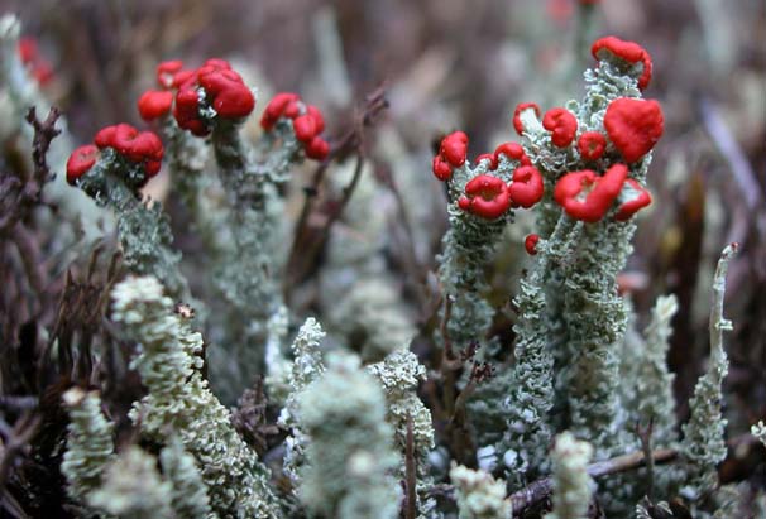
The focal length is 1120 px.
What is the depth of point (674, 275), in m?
0.096
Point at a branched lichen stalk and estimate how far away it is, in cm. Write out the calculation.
Pixel: (249, 246)
Endpoints: (237, 393), (239, 128)
Size in the image = √((239 - 237)² + (393 - 128)²) = 265 px
Real size ≈ 2.0 cm
Distance = focal length × real size / size in the image = 1120 × 2.0 / 265 = 8.5 cm
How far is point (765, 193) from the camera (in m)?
0.103
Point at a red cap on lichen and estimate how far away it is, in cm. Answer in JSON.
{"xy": [133, 145], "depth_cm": 7.2}
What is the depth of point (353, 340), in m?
0.096
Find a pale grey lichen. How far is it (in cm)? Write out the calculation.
Pixel: (587, 270)
Endpoints: (590, 70), (598, 452)
Size in the image = √((598 - 590)² + (452 - 70)²) = 382 px
Real size ≈ 2.5 cm
Distance = focal length × real size / size in the image = 1120 × 2.5 / 382 = 7.3 cm
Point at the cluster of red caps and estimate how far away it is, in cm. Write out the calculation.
Pixel: (592, 145)
Endpoints: (587, 221), (627, 42)
Size in the image = √((627 - 587)² + (221 - 42)²) = 183 px
Real size ≈ 1.1 cm
Distance = focal length × real size / size in the image = 1120 × 1.1 / 183 = 6.7 cm
